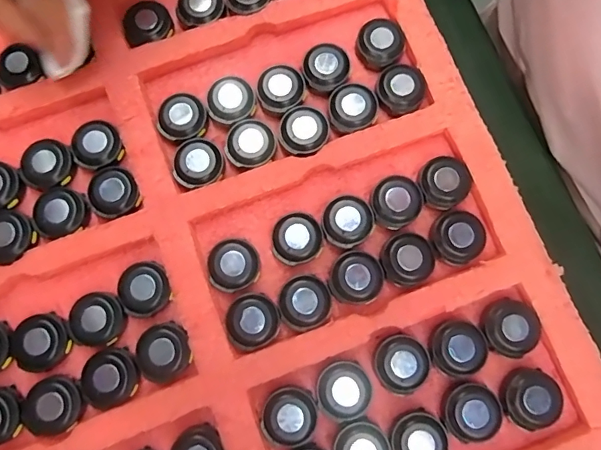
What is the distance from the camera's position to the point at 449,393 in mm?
251

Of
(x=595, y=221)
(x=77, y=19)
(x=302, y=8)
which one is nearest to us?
(x=77, y=19)

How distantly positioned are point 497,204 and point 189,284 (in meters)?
0.180

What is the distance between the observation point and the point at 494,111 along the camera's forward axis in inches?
12.01

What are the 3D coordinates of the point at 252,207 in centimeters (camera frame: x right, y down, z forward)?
(-2.9, -1.1, 27.4)

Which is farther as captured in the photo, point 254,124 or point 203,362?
point 254,124

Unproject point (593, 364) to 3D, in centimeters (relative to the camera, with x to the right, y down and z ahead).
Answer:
(15.6, 7.5, 25.0)

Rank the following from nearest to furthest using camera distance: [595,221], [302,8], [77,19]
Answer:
[77,19], [302,8], [595,221]

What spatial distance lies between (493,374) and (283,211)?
150 millimetres

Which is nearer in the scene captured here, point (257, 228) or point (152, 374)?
point (152, 374)

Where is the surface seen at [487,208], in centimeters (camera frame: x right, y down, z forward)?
(10.7, -0.9, 26.6)

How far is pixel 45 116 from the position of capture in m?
0.280

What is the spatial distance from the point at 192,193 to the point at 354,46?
0.140m

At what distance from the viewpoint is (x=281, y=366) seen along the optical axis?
24.6 centimetres

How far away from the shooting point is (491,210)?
0.266 meters

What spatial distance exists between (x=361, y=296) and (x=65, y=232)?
6.77 inches

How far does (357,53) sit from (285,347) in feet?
0.614

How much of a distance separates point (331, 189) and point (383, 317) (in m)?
0.081

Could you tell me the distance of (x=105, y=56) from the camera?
0.912 feet

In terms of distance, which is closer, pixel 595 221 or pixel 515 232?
pixel 515 232

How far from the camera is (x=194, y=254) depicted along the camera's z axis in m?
0.257

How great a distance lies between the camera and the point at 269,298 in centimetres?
26.3

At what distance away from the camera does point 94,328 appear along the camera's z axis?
0.806 feet
